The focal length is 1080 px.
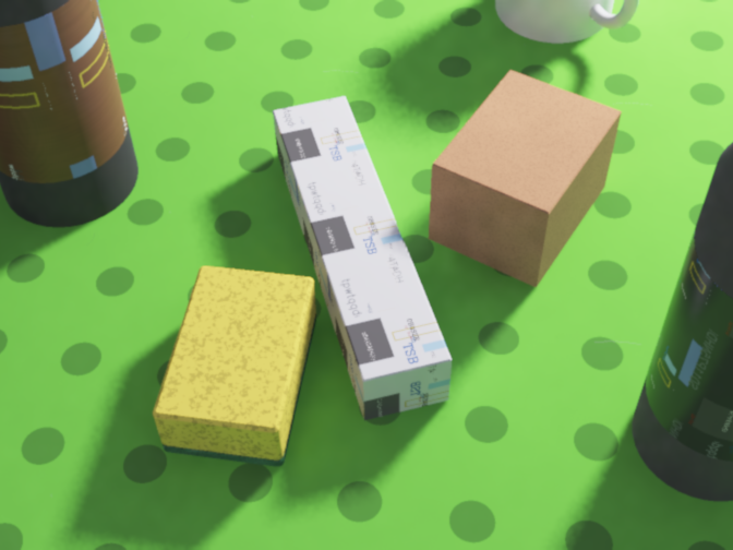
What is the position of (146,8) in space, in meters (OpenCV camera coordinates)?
(-0.167, -0.203, 0.816)

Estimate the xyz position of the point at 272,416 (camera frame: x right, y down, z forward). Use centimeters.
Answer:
(-4.7, 7.1, 54.1)

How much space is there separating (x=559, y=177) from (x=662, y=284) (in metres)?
0.096

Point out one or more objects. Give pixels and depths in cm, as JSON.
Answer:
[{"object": "sponge", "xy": [238, 367], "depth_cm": 56.0}, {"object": "box", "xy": [521, 176], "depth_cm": 60.5}]

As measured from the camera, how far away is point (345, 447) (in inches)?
22.48

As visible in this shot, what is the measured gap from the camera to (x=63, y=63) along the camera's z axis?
58.7cm

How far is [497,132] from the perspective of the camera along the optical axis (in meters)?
0.628

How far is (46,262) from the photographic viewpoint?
656mm

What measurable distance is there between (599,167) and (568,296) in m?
0.081

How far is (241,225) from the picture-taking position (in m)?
0.673

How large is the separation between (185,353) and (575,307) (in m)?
0.226

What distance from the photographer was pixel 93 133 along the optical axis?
632 mm

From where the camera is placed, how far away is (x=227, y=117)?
73.6cm

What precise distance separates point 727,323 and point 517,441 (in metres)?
0.155

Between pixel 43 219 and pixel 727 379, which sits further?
pixel 43 219

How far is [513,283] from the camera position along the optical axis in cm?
64.0
